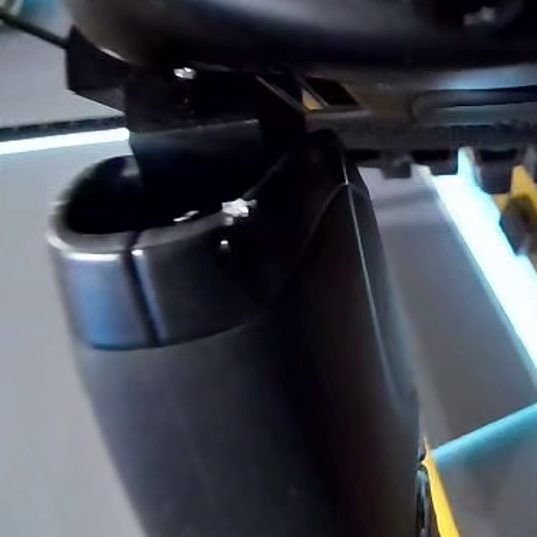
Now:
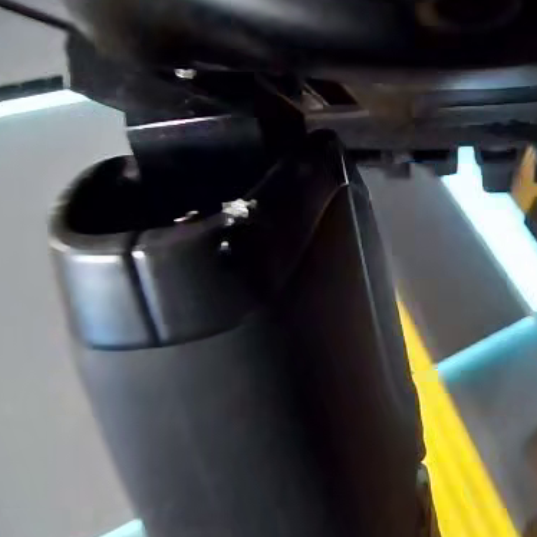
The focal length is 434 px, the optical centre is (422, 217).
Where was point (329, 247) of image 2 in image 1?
on the gripper
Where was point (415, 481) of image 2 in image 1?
on the gripper
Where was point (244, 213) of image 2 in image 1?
on the gripper
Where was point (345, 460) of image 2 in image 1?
on the gripper
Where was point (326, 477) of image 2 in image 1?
on the gripper
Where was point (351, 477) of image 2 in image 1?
on the gripper
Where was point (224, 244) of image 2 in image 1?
on the gripper
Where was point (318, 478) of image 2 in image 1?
on the gripper
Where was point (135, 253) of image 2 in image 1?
on the gripper
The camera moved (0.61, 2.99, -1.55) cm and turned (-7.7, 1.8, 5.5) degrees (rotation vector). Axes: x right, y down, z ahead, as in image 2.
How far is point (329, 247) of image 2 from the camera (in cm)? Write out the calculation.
Same point in image 1: it moves with the camera, so can't triangulate
Depth ≈ 6.4 cm
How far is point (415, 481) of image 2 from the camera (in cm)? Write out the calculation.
Same point in image 1: it moves with the camera, so can't triangulate
Depth ≈ 8.7 cm
